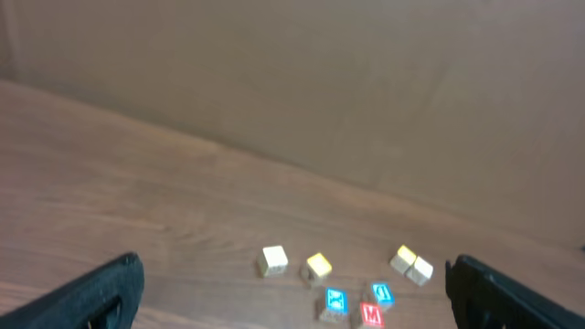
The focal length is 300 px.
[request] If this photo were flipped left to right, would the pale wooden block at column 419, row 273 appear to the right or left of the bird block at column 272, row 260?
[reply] left
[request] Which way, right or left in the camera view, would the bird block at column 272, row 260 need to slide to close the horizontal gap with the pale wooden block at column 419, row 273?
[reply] right
